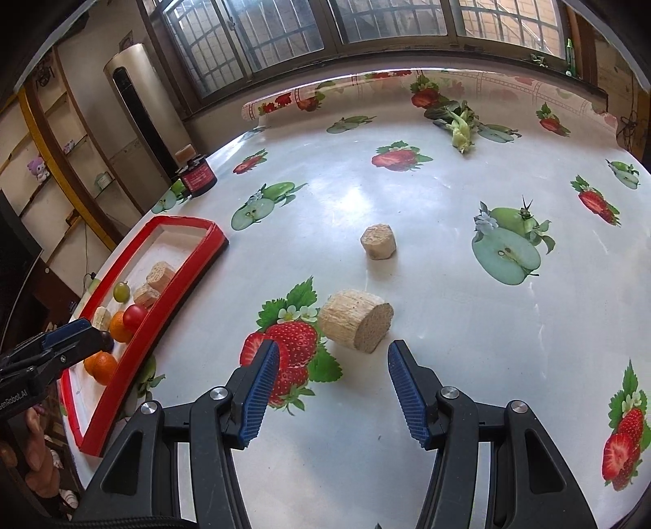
Operator: what's the camera-frame offset from the large beige cylinder at (357,324) to the dark jar at (198,176) (left/right, up/down, forward/back)?
Robot: Left: 24.2 centimeters, then up: 20.1 centimeters, then forward: 23.5 centimeters.
Operator: The smaller beige chunk is the destination. Which way should the dark jar be pushed: left or right?
Robot: Right.
Operator: On screen, relative to the large beige cylinder, is the smaller beige chunk up or down?
Robot: Up.
